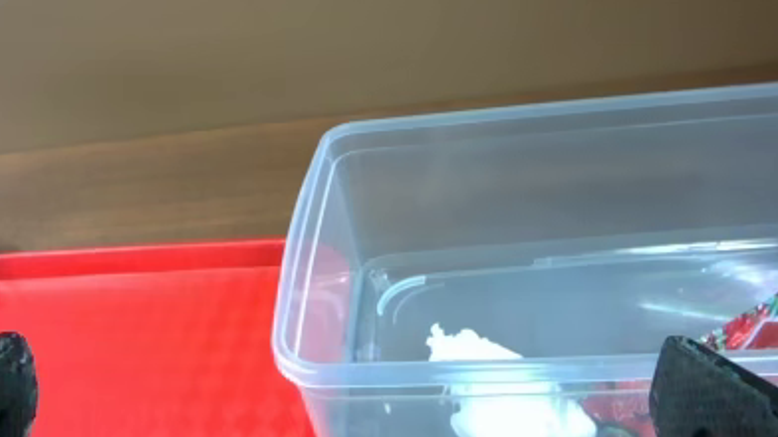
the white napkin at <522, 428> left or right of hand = right
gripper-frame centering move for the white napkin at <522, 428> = right by 3 in; down by 5 in
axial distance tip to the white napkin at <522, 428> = 4 in
